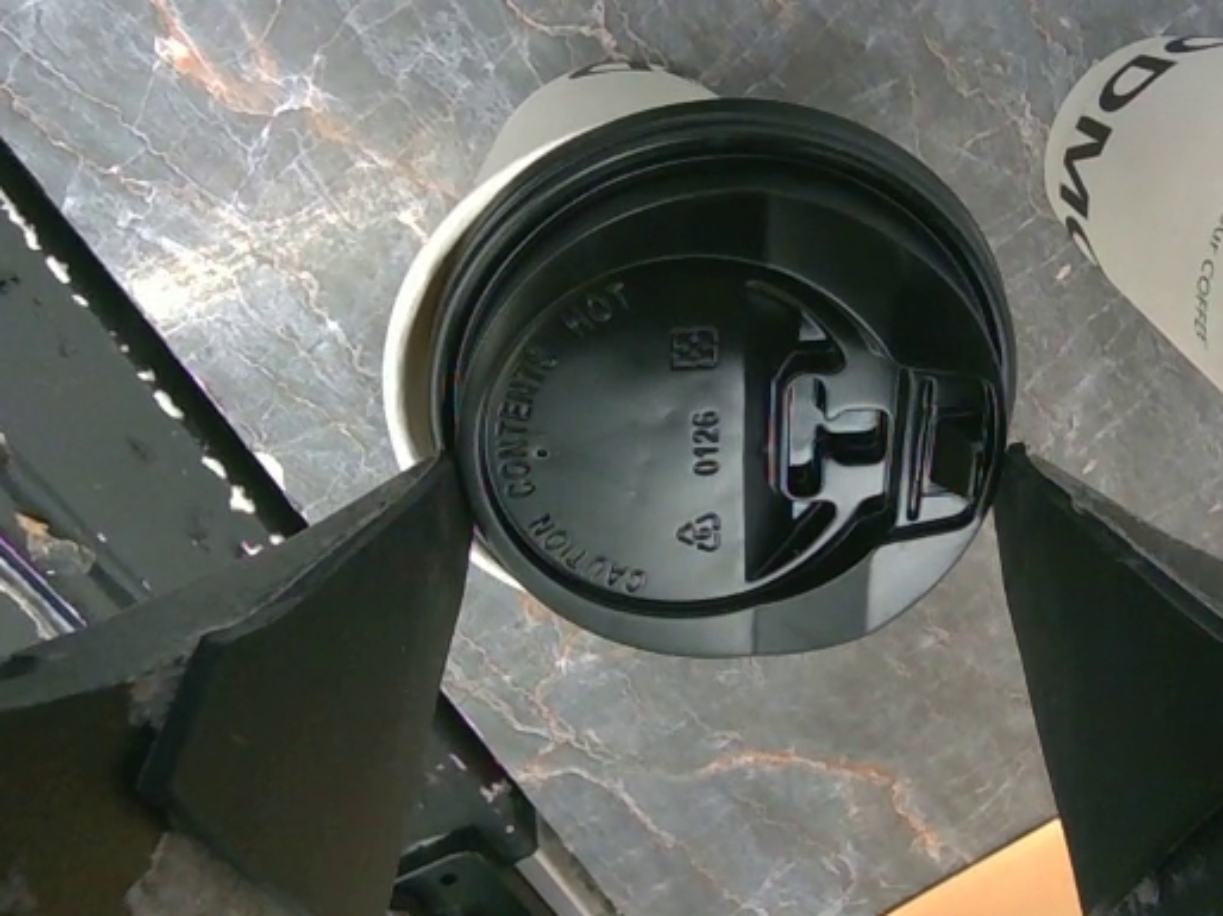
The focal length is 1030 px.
the black lid @ (722, 398) - width: 8.1 cm
camera depth of the black lid @ (722, 398): 14.6 cm
est. distance the black lid @ (722, 398) to the white printed cup @ (610, 89): 9.4 cm
range to the white printed cup @ (610, 89): 21.3 cm
